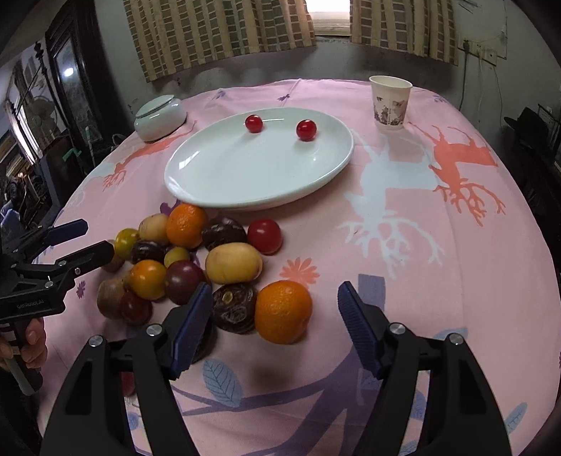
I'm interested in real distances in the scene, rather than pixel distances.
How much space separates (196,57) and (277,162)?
1.014 m

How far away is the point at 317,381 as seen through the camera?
12.7 cm

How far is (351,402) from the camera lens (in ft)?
0.367

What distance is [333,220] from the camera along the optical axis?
215 mm

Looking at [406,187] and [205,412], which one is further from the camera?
[406,187]

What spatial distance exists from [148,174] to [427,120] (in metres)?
0.535

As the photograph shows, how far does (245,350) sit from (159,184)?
0.281m

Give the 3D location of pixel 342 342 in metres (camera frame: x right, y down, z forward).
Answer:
(0.046, 0.085, 0.143)

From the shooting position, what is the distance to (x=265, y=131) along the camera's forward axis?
34.3 cm

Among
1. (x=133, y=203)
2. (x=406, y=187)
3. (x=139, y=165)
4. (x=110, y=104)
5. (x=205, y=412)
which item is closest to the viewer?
(x=205, y=412)

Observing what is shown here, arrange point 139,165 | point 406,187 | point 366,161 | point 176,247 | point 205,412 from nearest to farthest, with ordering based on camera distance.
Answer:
point 205,412
point 176,247
point 406,187
point 366,161
point 139,165

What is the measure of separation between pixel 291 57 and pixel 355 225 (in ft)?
3.177

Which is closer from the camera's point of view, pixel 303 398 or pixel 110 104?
pixel 303 398

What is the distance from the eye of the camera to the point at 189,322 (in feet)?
0.270

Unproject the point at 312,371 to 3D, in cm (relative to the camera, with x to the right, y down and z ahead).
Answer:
(2.4, 10.3, 13.3)

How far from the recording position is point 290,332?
5.11 inches

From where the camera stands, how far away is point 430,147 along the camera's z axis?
10.29 inches

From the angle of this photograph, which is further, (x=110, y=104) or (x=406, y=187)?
(x=110, y=104)

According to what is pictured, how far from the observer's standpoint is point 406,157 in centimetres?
25.7

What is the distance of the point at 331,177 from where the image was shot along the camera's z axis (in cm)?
20.5

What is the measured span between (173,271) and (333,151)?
0.772 feet

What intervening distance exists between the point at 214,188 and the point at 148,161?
22.4 cm

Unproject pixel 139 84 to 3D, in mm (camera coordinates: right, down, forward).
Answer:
(-882, -910, 951)
